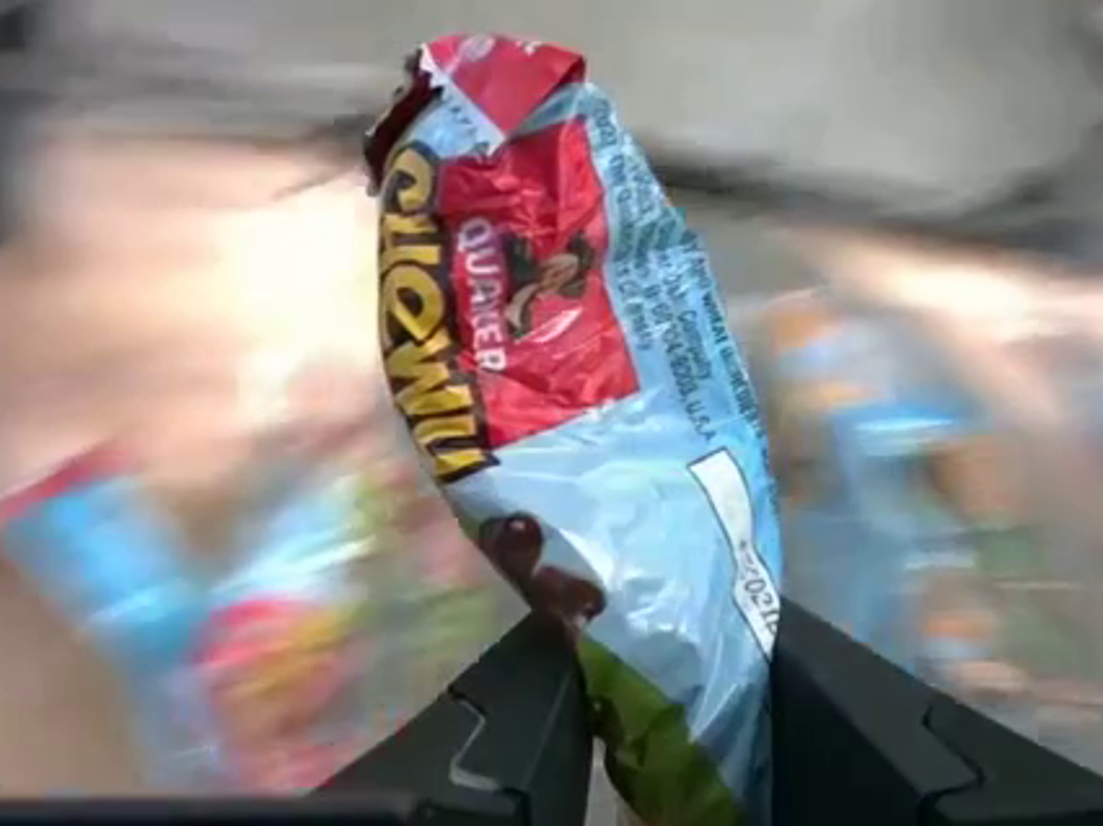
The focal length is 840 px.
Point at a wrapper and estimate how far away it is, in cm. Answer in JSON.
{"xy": [635, 739], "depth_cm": 8.2}
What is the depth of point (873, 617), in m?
0.369
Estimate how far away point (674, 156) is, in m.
0.482
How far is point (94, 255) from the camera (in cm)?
31.7
